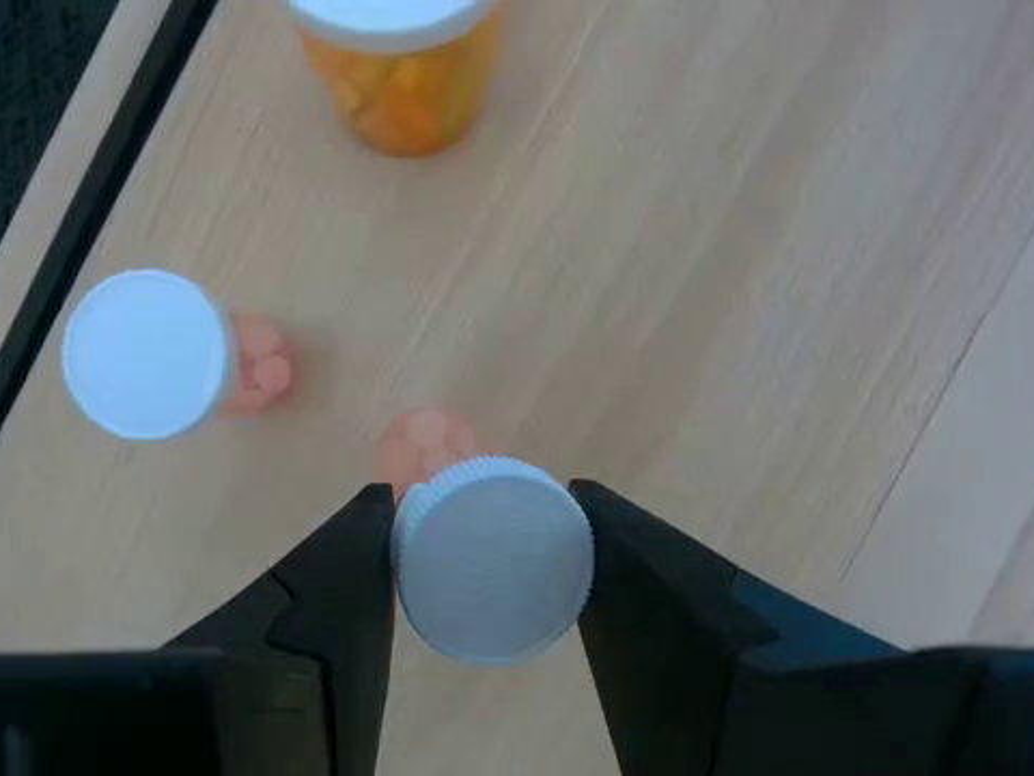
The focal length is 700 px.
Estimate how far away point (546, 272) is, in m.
0.163
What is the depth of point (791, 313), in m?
0.161
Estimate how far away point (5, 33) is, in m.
0.484
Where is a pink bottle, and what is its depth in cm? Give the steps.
Pixel: (149, 354)
Edge pixels: (138, 438), (209, 296)
Span in the image = sqrt((209 - 138)**2 + (438 - 296)**2) = 159 px
True span ~ 2.4 cm
Depth = focal length * true span / span in the image = 700 * 2.4 / 159 = 10.6 cm
